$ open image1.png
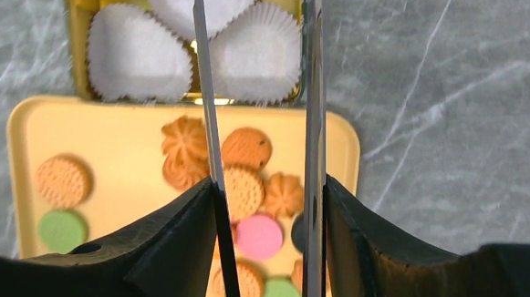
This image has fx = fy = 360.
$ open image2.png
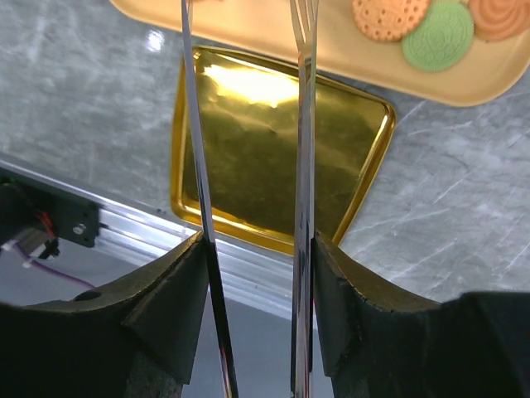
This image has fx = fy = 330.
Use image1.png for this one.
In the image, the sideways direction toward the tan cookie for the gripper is left.
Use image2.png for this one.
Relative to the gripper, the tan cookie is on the right.
